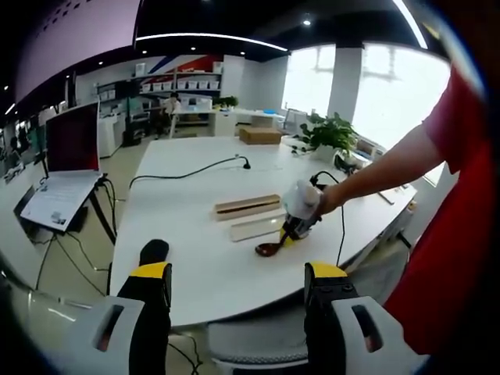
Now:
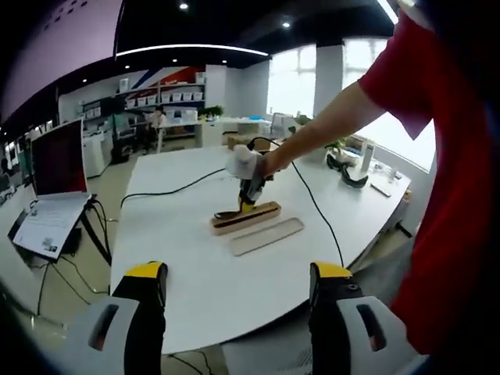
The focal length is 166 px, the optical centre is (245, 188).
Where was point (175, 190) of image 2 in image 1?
[183, 175]
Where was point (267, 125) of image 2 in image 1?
[281, 120]
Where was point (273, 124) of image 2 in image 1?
[286, 120]
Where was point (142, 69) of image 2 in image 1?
[159, 55]
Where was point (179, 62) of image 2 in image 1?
[197, 50]
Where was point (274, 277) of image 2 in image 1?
[267, 266]
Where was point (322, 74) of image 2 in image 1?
[339, 75]
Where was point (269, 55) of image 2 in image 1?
[288, 51]
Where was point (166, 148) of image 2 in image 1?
[179, 134]
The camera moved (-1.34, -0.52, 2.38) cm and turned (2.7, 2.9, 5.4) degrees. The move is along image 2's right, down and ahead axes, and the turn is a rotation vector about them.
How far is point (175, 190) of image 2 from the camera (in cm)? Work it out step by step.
Match in image 1: (183, 175)
Lens distortion: small
With the camera's turn undone = (183, 175) rotated by (-2.7, -2.9, -5.4) degrees = (173, 189)
Disparity in x = 173 - 175 = -2 px, too small to triangulate
Depth by eye ~ 65.0 cm
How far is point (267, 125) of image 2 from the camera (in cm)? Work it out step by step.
Match in image 1: (281, 120)
Lens distortion: too large to triangulate
Depth by eye ~ 338.0 cm
